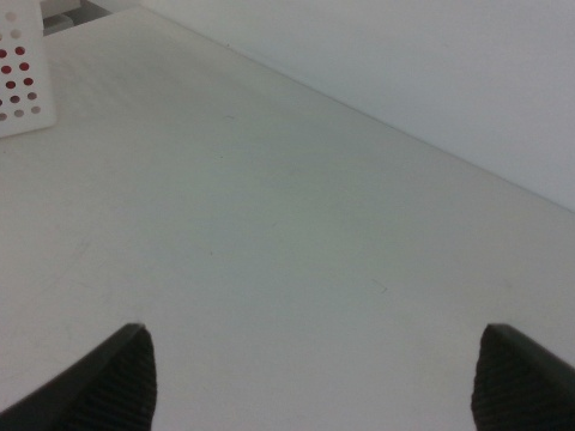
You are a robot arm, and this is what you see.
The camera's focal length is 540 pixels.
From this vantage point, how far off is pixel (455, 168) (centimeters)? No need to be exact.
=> 57 cm
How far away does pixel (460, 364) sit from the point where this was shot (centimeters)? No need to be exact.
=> 40 cm
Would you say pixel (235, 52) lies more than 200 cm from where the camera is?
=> no
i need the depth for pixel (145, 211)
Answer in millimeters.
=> 494 mm
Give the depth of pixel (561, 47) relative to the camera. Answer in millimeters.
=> 479 mm
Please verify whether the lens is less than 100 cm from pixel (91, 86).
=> yes
